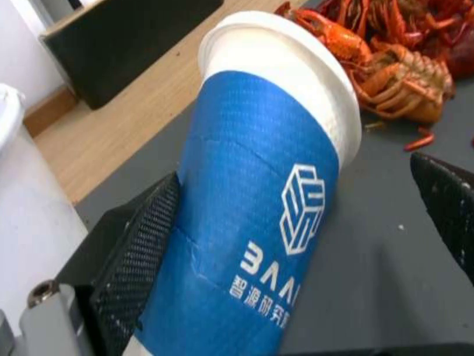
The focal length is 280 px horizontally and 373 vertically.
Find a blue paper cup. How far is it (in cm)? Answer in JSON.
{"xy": [274, 133], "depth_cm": 10.5}
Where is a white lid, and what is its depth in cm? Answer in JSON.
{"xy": [6, 124], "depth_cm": 12.1}
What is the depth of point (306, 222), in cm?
11.1
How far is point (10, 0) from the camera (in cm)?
34.2
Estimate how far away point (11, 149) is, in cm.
12.3
